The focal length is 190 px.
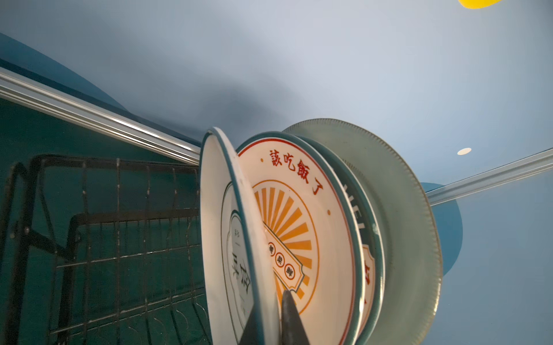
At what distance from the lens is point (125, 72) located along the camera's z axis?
30.2 cm

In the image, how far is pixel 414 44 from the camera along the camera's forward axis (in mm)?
258

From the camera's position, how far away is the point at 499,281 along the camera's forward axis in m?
0.49

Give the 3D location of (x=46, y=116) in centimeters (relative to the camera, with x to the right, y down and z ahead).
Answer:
(-41.0, -12.7, 35.2)

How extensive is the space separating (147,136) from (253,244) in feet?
1.31

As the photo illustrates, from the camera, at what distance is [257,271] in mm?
71

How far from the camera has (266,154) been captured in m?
0.17

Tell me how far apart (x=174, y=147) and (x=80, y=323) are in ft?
0.98

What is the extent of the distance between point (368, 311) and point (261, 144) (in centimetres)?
13.6

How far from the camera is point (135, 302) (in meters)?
0.34

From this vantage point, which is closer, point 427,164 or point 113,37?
point 113,37

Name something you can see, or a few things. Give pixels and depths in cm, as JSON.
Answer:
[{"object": "sunburst plate", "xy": [299, 233], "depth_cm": 15.9}]

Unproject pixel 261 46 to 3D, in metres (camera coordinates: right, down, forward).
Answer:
(-0.015, -0.183, 0.264)

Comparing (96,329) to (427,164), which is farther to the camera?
(427,164)

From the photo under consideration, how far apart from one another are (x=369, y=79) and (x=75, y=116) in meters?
0.48

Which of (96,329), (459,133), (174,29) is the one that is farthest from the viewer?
(459,133)

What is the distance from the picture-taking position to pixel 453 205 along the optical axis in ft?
2.00

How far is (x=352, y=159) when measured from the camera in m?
0.16
